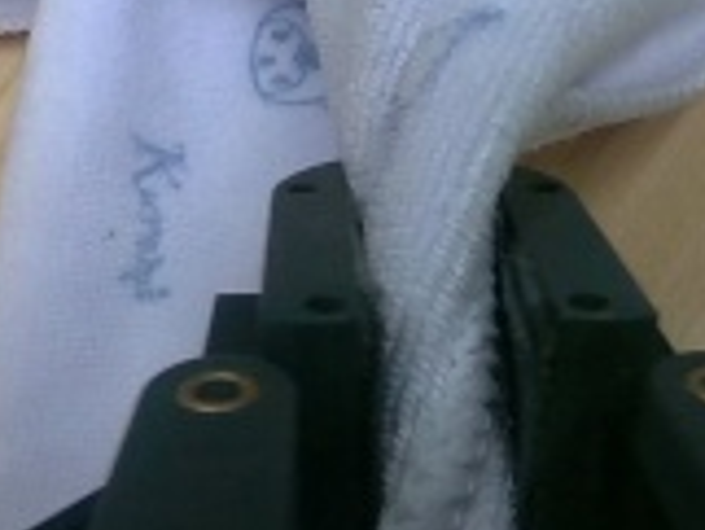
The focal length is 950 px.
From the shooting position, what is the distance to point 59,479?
137 mm

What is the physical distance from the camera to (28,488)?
13.6cm

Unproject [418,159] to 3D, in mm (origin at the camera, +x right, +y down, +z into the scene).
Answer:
(7, -11, 101)

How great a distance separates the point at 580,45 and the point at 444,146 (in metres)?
0.022

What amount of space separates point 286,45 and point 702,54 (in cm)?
7.1

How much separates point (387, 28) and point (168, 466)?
6.0 centimetres

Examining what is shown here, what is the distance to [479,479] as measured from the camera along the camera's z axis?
0.297 feet

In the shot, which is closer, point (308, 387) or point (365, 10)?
point (308, 387)

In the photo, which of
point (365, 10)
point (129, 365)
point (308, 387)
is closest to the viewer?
point (308, 387)

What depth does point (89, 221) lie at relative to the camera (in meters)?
0.152

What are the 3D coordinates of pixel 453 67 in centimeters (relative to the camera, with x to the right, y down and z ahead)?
(1.1, -2.1, 10.3)

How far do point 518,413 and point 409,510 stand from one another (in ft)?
0.045

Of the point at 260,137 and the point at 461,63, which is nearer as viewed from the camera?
the point at 461,63

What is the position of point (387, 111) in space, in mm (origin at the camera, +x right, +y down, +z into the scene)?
(4, -17, 107)

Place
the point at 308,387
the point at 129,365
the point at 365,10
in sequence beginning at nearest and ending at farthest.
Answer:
the point at 308,387, the point at 365,10, the point at 129,365

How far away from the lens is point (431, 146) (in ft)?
0.332

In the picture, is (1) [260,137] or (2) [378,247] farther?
(1) [260,137]

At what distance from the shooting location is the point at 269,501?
0.064 m

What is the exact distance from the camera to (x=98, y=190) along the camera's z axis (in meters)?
0.154

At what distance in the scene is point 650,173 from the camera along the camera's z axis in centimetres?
15.6

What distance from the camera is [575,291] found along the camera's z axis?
0.083 metres

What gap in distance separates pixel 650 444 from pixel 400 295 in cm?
3.1

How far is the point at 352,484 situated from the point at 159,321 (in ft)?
0.231
